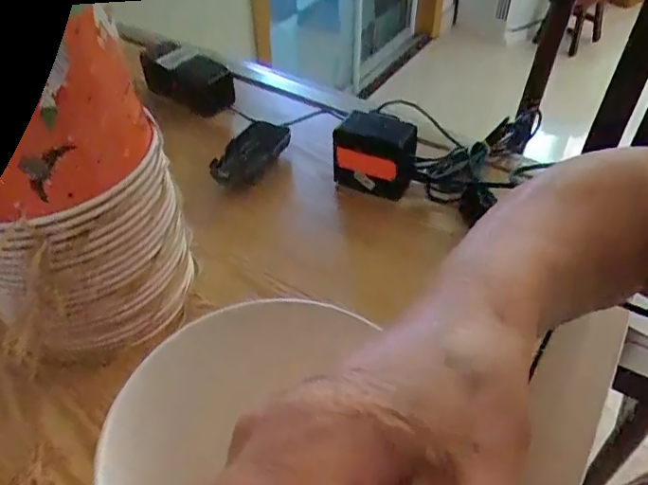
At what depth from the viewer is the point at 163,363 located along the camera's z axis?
0.952 ft

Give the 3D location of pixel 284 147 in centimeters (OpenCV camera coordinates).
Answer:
(-4.8, -11.5, 66.5)

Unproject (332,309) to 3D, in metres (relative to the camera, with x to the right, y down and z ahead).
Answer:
(0.005, 0.038, 0.313)

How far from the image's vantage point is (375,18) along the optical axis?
2473mm

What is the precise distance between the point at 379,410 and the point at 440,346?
13.15 inches

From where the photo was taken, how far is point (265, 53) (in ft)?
5.379

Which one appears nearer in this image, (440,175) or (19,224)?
(19,224)

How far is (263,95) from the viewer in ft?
2.589

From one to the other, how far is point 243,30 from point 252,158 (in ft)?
3.505

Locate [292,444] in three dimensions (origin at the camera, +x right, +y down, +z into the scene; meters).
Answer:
(-0.007, 0.044, 0.118)

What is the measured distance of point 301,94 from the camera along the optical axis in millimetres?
789

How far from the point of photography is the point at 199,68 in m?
0.714

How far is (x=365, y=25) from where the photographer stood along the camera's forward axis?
8.148 ft

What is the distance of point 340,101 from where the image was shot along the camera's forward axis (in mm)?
749

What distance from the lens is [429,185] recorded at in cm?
58.3

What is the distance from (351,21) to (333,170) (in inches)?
79.15

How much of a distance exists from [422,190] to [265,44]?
3.851ft

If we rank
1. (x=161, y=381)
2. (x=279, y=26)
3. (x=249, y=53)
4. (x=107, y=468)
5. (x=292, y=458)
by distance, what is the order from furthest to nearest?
(x=279, y=26)
(x=249, y=53)
(x=161, y=381)
(x=107, y=468)
(x=292, y=458)

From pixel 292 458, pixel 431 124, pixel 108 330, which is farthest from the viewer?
pixel 431 124

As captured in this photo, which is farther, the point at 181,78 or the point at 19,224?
the point at 181,78

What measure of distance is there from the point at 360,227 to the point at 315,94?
27.6cm

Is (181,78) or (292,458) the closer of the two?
(292,458)
